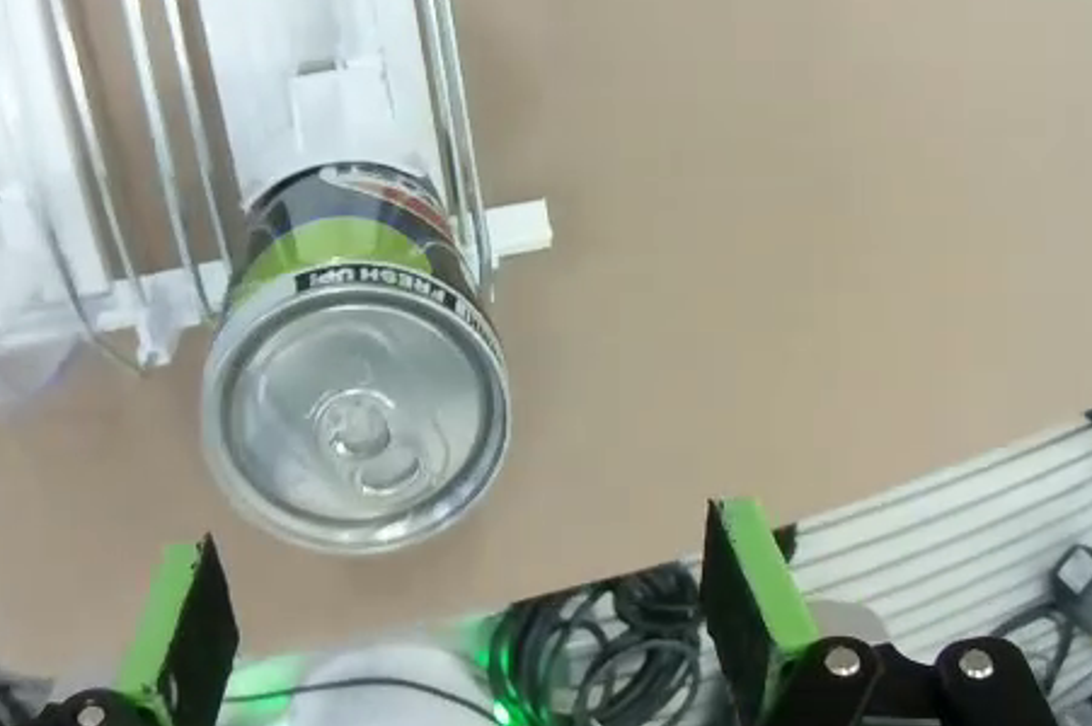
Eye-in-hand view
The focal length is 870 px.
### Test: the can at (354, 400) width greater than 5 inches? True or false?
False.

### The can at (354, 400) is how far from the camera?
~14.9 centimeters.

